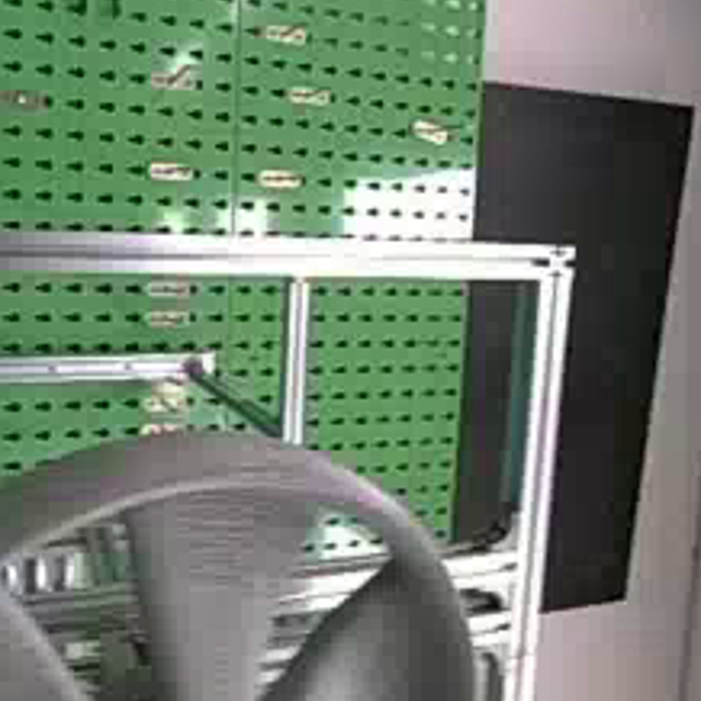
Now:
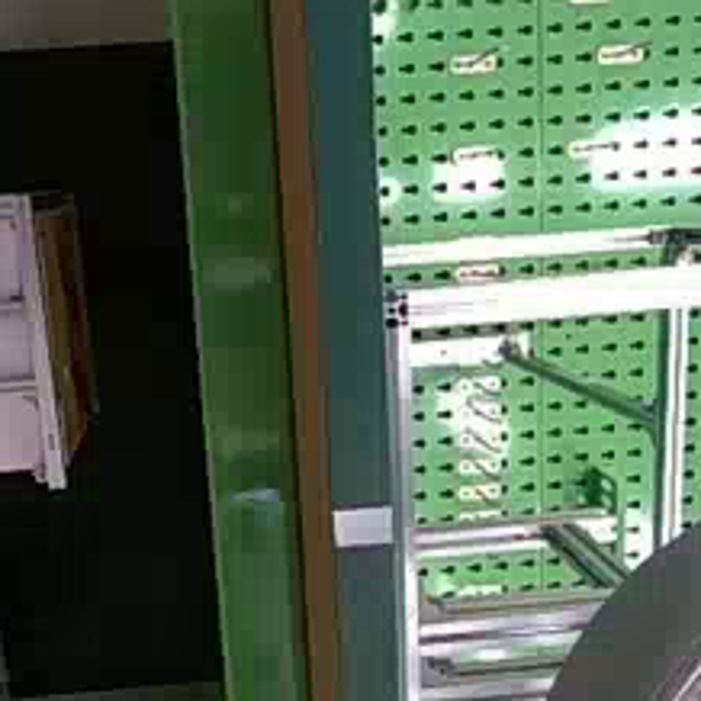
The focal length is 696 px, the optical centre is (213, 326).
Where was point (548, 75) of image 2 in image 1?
[243, 104]
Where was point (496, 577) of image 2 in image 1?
hidden
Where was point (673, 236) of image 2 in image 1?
hidden
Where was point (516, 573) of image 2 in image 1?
hidden
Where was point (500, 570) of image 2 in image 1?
hidden
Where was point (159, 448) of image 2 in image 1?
out of view
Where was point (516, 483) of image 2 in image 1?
hidden
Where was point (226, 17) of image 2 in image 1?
out of view
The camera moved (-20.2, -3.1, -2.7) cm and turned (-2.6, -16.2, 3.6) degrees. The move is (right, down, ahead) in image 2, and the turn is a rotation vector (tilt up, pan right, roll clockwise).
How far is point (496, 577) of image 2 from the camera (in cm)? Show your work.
In image 1: hidden, so can't triangulate
Depth ≈ 128.6 cm
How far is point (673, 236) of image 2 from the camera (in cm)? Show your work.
In image 1: hidden, so can't triangulate
Depth ≈ 74.1 cm
